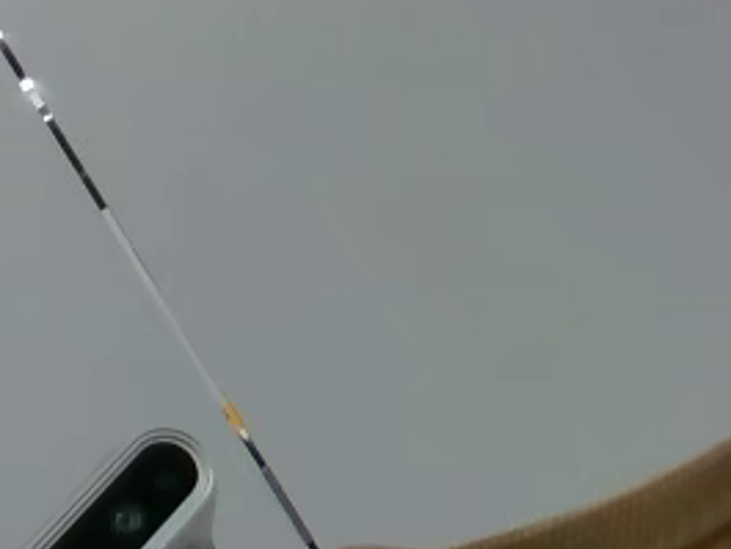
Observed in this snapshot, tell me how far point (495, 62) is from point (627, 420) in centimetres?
20.5

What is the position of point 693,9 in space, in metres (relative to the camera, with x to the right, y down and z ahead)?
(0.177, -0.143, 0.918)

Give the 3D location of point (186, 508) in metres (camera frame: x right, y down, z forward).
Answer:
(-0.043, 0.057, 0.402)

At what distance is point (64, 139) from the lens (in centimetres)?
85.8

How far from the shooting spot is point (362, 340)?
87.8 centimetres

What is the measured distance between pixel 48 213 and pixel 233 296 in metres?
0.10

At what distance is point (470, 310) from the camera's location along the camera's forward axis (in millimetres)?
888

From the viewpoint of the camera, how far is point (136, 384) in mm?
855

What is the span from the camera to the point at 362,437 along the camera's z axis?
875 mm

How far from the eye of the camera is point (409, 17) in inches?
35.09

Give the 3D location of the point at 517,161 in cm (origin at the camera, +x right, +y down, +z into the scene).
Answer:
(8.1, -6.0, 89.7)

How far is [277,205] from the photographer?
34.40 inches

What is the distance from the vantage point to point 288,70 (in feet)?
2.88

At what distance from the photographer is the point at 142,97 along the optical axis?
0.86m

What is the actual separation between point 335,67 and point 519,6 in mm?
106

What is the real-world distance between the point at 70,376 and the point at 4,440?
1.81 inches
